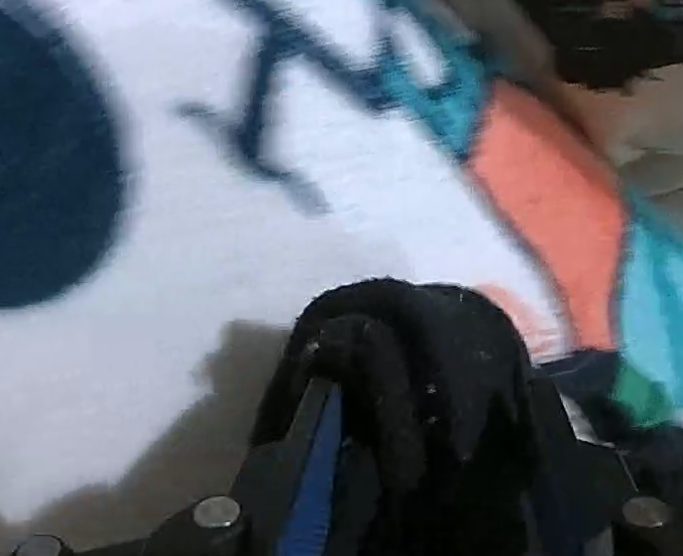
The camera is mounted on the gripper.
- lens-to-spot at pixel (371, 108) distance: 22 centimeters
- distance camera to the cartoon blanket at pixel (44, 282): 13 centimeters
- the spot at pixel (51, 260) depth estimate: 14 centimeters
